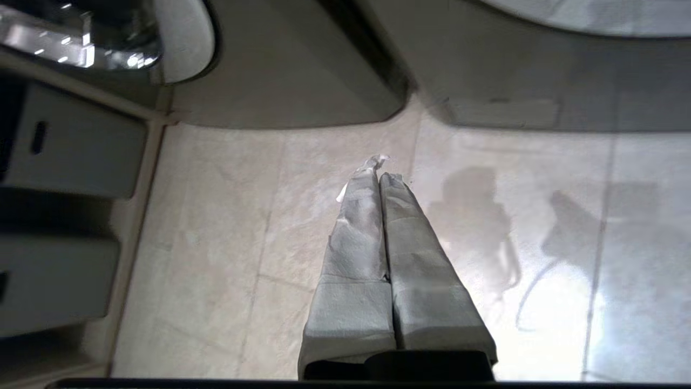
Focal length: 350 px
Operator: The point at x=556, y=121 is how far from the camera? A rough figure will do. Say it as you would aloud.
Robot: fifty-four centimetres
Operator: I'm trying to figure out if the point at x=114, y=128 or the point at x=401, y=167 is closer to the camera. Which?
Robot: the point at x=401, y=167
Operator: Find the real distance, not the image one, between the point at x=114, y=128 and the point at x=556, y=121. A rough figure will do. Say it as you would aloud.
Robot: one hundred five centimetres
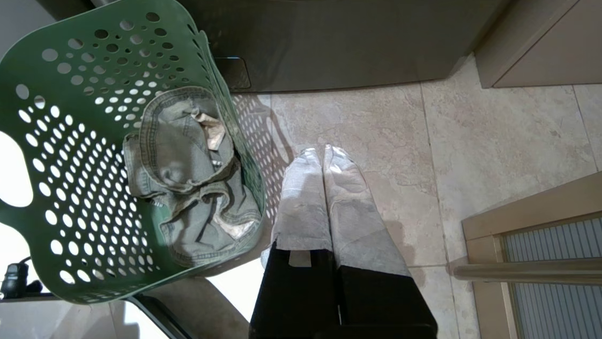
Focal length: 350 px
Operator: The point at x=20, y=14 is how far from the camera? A rough figure will do. Say it as you would aloud.
Robot: fifty-three centimetres
Operator: Find the real distance, not the image one, between the point at x=23, y=188 and the point at x=503, y=199. A rough figure will do. Say it as you would aloud.
Robot: ninety-nine centimetres
